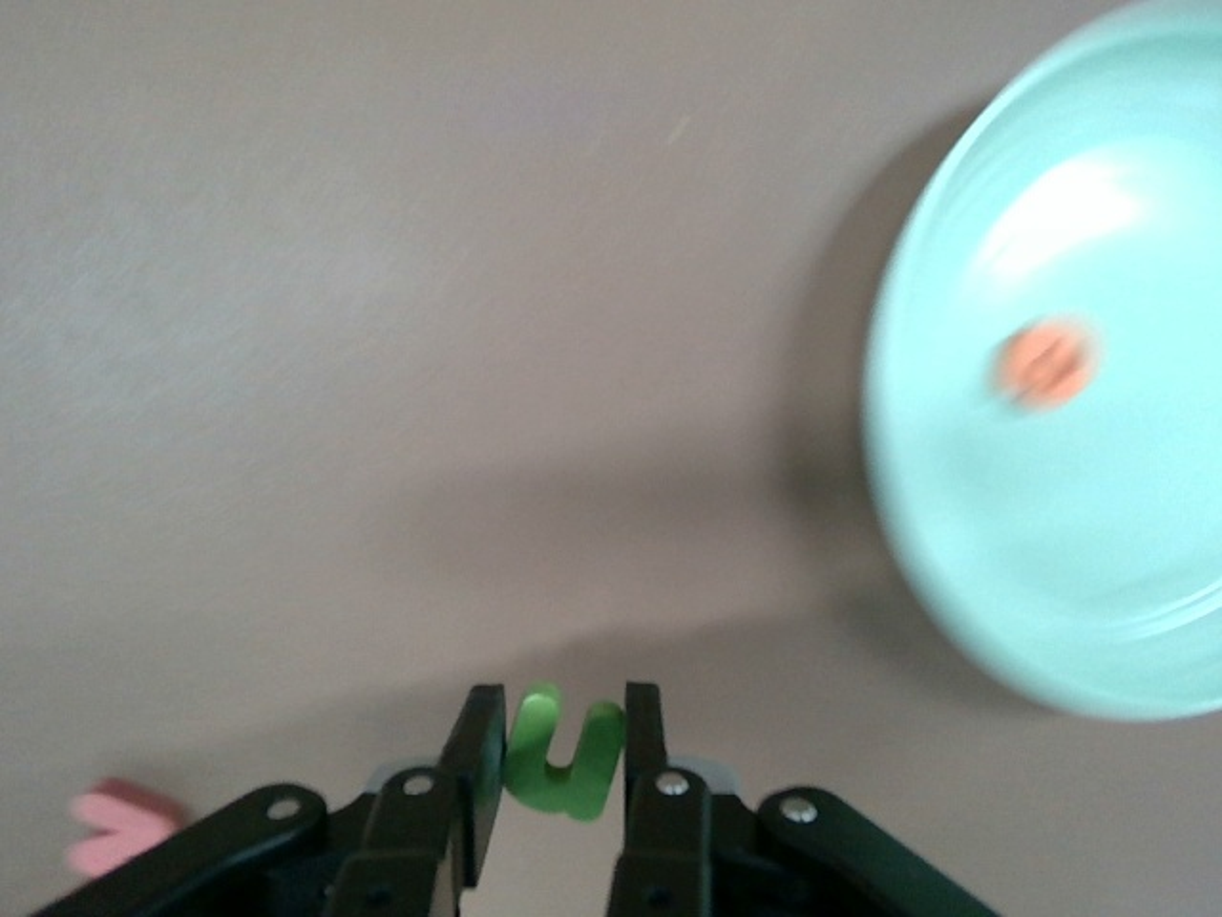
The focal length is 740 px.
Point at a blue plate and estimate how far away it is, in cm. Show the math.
Location: (1054, 524)
Edges: (1043, 58), (1043, 700)
Span in pixels = 700 - 58 = 642 px
True span: about 18.0 cm
Depth = focal length * true span / span in pixels = 740 * 18.0 / 642 = 20.7 cm
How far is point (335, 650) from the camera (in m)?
0.21
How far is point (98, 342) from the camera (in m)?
0.19
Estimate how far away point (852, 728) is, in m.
0.23
